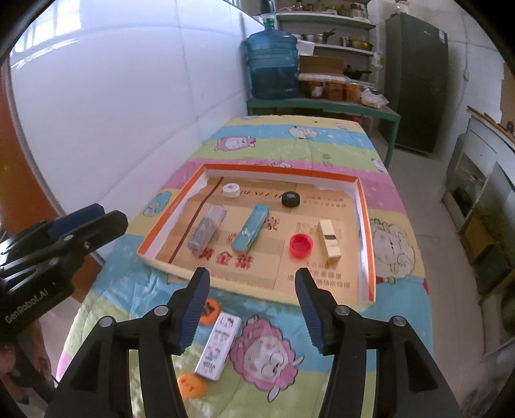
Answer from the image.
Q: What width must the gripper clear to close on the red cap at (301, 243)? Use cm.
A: About 3.0 cm across.
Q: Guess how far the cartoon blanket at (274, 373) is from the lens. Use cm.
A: It's 15.3 cm away.
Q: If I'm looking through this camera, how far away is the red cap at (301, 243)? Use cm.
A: 25.5 cm from the camera.
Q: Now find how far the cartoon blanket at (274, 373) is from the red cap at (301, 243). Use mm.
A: That's roughly 164 mm.
